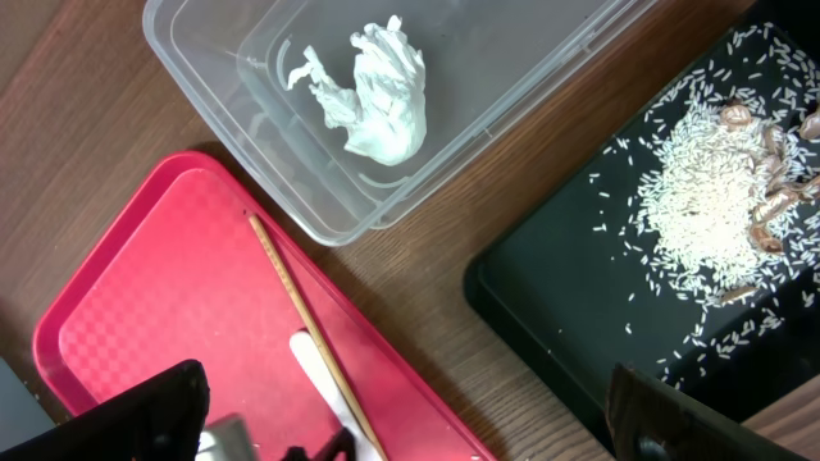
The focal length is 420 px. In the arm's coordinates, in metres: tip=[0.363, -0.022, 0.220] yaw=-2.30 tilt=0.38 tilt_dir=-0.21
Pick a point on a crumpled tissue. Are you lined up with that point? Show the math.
Crumpled tissue: pixel (372, 95)
Where the gripper would land: (467, 246)
Offset right in the image ≈ -0.063 m
Offset up in the image ≈ 0.107 m
Image right, in the arm's axes = (cos(yaw), sin(yaw)) = (cos(-2.30), sin(-2.30)) = (-0.666, -0.746)
Image up, in the arm's axes = (-sin(yaw), cos(yaw)) = (0.746, -0.666)
Move = offset right × image right + offset up × image up = -0.063 × (-0.666, -0.746) + 0.107 × (0.746, -0.666) = (0.122, -0.024) m
Goal = tip + move = (0.363, -0.022) + (0.122, -0.024) = (0.485, -0.046) m
Length of the move = √(0.122² + (-0.024)²) = 0.124 m
Lined up (within 0.02 m)? 0.124 ≥ 0.02, so no
